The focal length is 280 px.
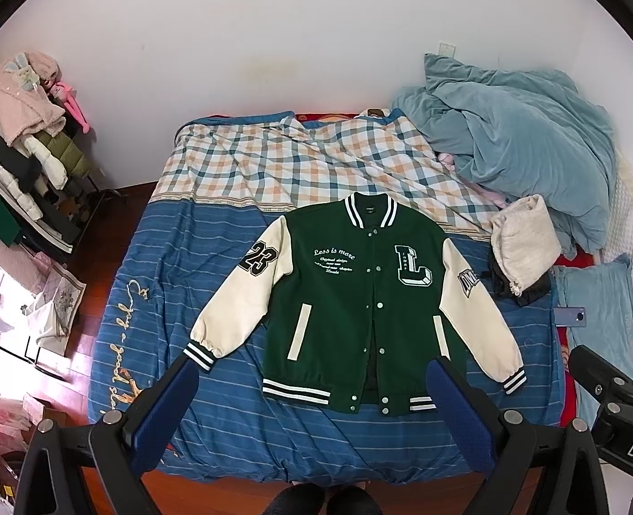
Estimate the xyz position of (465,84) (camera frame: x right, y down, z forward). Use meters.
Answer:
(0.569, -0.670, 0.798)

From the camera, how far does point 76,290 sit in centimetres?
116.4

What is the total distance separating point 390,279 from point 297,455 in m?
0.500

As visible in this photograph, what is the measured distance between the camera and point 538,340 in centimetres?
59.7

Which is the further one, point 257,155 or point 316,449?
point 257,155

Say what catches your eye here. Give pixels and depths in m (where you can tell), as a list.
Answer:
- green varsity jacket [353,304]: 0.692 m
- clothes rack [14,163]
- blue striped bed cover [165,308]: 0.693 m

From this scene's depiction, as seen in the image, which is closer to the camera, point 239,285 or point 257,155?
point 239,285

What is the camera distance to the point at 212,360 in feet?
2.029

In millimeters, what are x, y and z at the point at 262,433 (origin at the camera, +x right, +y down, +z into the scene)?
(-120, 393, 523)

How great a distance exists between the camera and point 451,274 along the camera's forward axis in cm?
71.5

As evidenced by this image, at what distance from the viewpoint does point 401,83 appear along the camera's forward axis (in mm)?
1020

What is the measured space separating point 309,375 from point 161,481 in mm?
917

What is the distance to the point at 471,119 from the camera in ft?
2.537

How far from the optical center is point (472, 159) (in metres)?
0.788

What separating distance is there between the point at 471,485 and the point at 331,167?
56.48 inches

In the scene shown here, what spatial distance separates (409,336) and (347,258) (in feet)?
0.882

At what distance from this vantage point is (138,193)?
1556 mm

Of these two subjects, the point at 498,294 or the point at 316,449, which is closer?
the point at 316,449
